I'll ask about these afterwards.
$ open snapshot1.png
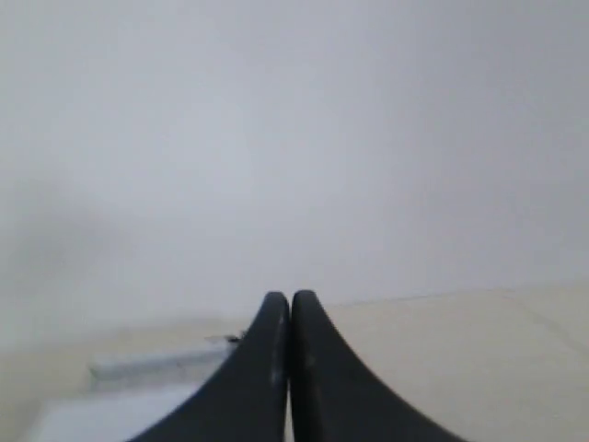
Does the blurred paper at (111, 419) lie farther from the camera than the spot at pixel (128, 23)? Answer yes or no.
No.
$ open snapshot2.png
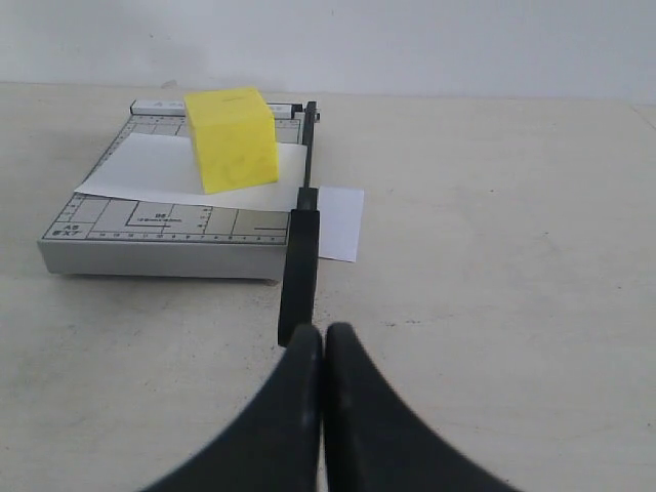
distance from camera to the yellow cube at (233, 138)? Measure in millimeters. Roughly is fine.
384
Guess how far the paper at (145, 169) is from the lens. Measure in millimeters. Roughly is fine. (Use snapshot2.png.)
433
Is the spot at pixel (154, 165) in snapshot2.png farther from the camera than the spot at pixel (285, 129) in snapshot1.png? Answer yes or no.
No.
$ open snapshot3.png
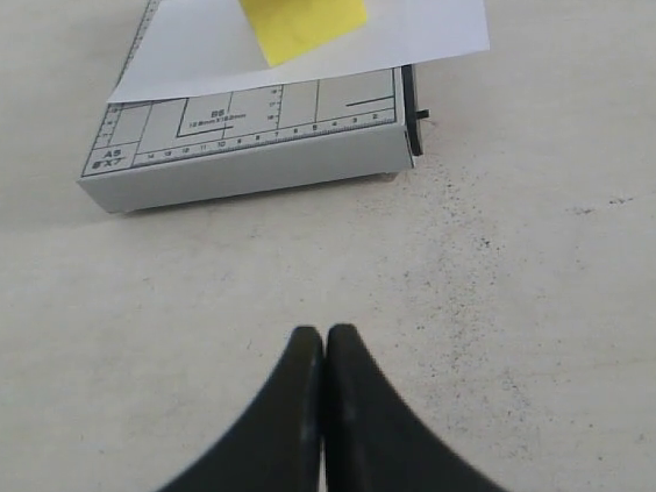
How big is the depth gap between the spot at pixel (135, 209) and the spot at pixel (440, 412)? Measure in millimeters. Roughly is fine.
102
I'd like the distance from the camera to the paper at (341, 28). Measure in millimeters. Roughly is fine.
311
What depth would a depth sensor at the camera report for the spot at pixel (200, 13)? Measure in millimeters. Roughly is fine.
370
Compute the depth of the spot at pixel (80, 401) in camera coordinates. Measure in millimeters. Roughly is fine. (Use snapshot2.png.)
297
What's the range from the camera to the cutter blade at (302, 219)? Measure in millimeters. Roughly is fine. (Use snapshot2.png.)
327
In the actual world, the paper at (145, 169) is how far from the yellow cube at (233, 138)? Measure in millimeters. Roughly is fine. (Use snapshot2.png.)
99
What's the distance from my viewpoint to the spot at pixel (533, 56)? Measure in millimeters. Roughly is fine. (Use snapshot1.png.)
620
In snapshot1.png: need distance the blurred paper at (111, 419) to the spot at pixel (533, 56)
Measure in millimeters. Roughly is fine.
678
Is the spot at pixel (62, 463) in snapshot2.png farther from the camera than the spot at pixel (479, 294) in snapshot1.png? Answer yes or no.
No.
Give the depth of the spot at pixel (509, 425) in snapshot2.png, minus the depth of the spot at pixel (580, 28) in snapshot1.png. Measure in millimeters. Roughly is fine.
-325
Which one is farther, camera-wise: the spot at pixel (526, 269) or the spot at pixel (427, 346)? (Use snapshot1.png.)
spot at pixel (526, 269)
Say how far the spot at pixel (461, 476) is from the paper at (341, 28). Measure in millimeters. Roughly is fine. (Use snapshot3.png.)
283
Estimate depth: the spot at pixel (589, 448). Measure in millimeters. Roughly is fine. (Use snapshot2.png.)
278
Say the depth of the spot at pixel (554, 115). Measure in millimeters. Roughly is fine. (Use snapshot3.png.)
287
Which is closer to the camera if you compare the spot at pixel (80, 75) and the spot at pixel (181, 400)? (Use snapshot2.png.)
spot at pixel (181, 400)
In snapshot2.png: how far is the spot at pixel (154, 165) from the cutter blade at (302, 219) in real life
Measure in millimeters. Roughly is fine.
180
